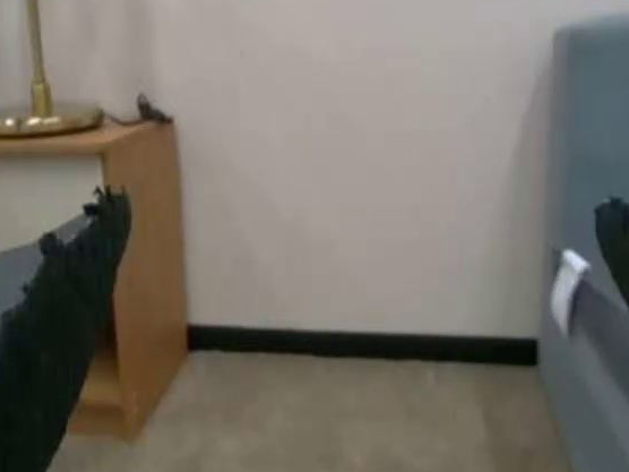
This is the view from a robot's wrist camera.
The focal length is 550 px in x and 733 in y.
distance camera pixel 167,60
Its depth is about 49.3in.
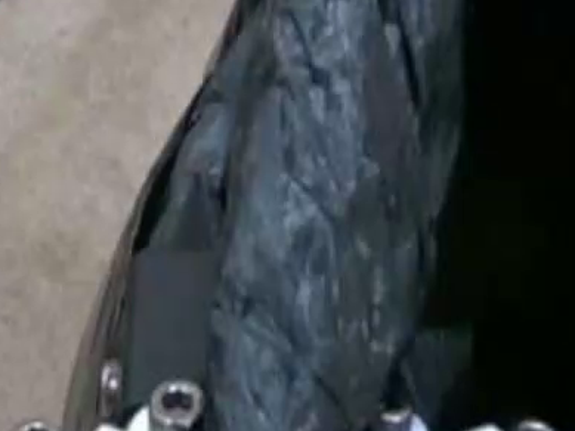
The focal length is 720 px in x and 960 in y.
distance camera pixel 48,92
Its depth is about 25.9in.
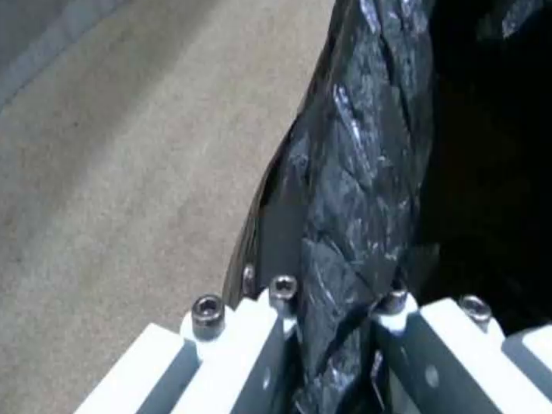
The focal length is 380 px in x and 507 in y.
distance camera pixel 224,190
Its depth is about 20.3in.
